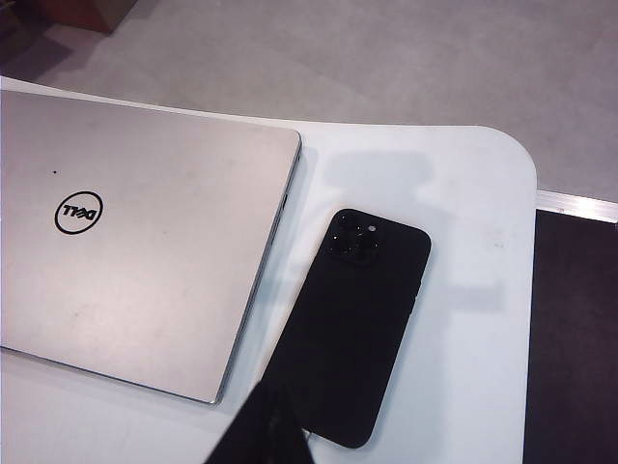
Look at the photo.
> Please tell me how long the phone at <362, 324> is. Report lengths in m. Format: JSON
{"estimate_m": 0.162}
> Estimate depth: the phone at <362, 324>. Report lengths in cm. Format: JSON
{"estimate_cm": 31.0}
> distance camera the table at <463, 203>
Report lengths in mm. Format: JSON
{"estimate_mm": 358}
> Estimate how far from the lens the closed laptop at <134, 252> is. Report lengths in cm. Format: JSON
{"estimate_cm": 34.3}
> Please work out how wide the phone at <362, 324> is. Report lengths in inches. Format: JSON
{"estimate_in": 3.1}
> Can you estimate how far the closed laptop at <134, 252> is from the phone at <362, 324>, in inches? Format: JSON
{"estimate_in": 7.2}
